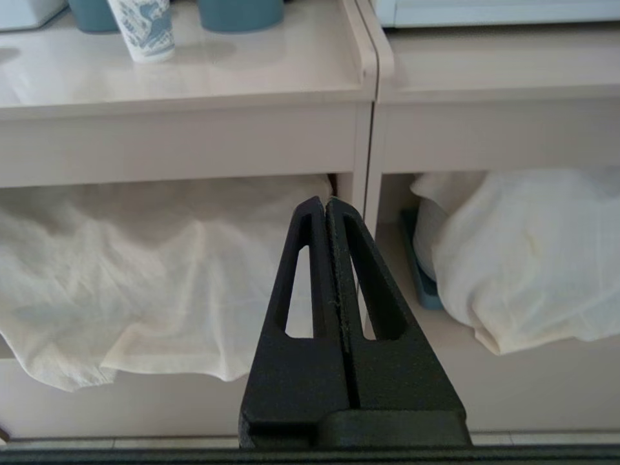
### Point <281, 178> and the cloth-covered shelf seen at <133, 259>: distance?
Between point <281, 178> and the cloth-covered shelf seen at <133, 259>, the distance is 29.6 centimetres.

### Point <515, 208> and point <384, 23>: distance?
Between point <515, 208> and point <384, 23>, the distance is 35.0 centimetres.

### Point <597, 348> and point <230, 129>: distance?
Between point <597, 348> and point <230, 129>, the distance is 75.6 centimetres.

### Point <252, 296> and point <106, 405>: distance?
Between point <252, 296> and point <106, 405>, the distance is 44.8 centimetres.

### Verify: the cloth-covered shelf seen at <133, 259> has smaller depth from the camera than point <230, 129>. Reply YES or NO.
NO

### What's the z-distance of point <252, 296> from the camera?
From the lens, point <252, 296> is about 73.7 centimetres away.

